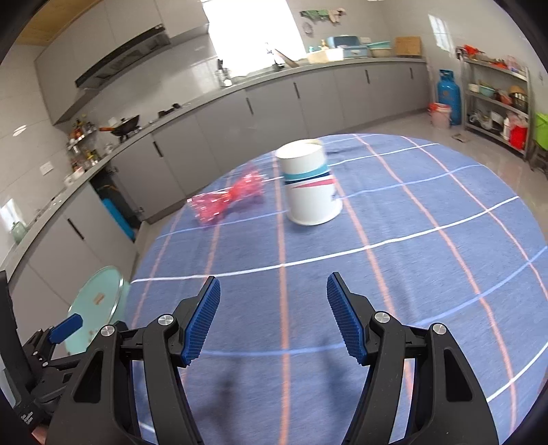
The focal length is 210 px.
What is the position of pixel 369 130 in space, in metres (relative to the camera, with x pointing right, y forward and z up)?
(1.012, 1.872, 0.970)

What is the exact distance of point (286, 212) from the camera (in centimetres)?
28.5

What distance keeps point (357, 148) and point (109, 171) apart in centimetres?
186.5

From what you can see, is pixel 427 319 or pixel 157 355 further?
pixel 427 319

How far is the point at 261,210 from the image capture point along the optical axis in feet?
0.997

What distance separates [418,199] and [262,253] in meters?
0.208

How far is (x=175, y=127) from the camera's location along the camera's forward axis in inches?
55.42

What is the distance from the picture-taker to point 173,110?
151.0 centimetres

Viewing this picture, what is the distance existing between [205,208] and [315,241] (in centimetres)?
16.7

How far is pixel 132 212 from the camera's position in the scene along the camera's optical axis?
5.401 feet

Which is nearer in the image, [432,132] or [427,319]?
[427,319]

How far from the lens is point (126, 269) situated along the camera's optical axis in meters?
1.149

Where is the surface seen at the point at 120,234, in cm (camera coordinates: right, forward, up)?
(-106.4, 121.6, -7.3)

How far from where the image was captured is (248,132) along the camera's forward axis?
5.371ft

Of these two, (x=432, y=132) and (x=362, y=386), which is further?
(x=432, y=132)

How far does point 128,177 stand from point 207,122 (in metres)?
0.814

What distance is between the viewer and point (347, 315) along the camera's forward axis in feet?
0.270

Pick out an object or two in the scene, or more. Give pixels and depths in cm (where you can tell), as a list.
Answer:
- crumpled red plastic wrapper [228, 199]: 30.9 cm
- blue gas cylinder [449, 96]
- metal shelf rack [497, 99]
- upside-down white paper cup [310, 183]: 22.2 cm
- teal bin [94, 301]
